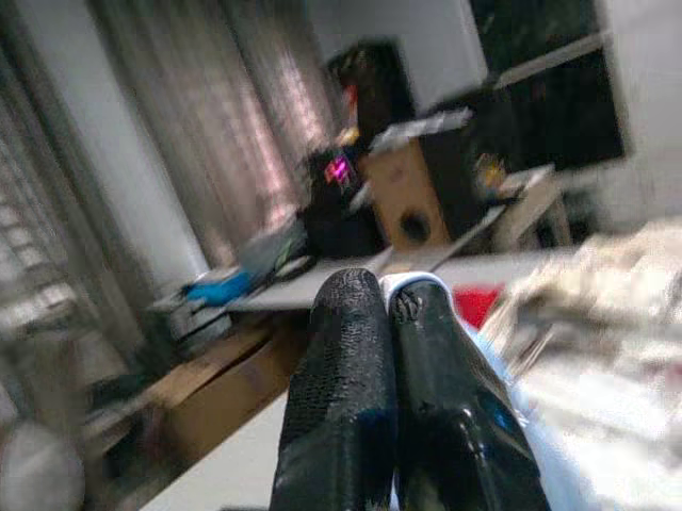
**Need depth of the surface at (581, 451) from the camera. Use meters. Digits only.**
0.422

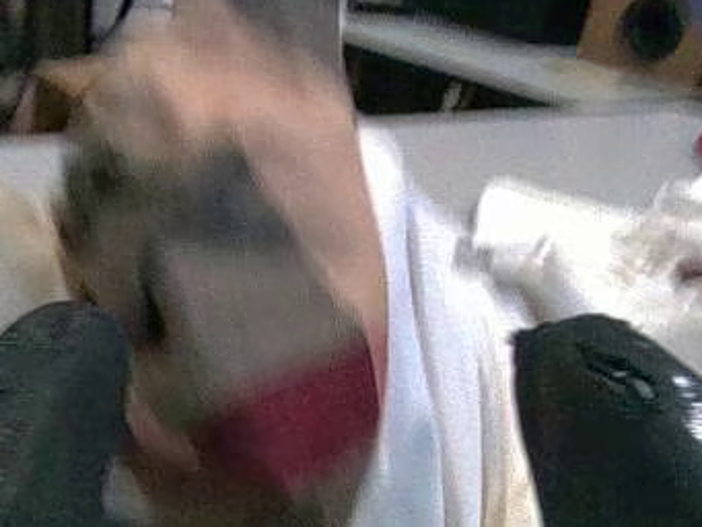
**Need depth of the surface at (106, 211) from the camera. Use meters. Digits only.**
0.131

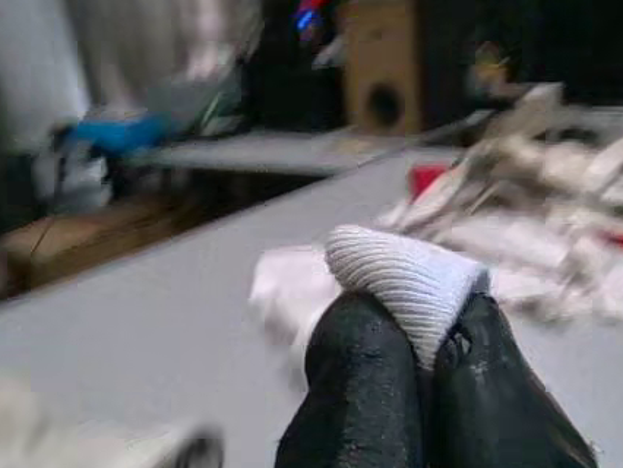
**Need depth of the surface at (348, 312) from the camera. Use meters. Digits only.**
0.078

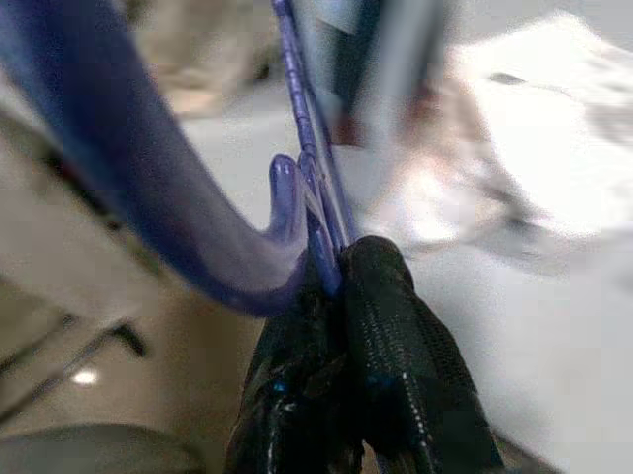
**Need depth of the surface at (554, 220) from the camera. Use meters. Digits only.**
0.239

